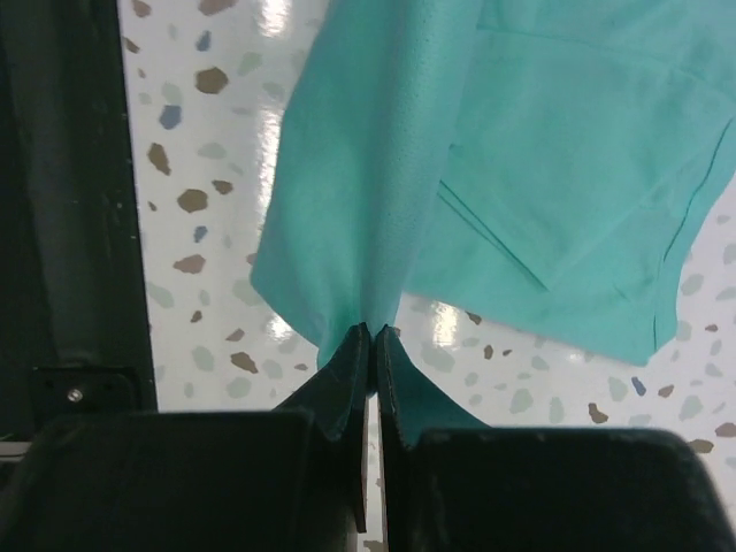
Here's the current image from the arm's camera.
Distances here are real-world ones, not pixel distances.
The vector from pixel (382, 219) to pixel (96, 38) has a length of 22 cm.
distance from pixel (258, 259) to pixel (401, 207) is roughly 16 cm
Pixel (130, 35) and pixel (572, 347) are 33 cm apart.
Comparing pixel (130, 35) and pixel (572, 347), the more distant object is pixel (572, 347).
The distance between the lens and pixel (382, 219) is 15 cm.
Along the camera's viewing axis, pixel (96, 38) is 25 cm out.
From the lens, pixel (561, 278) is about 29 cm away.
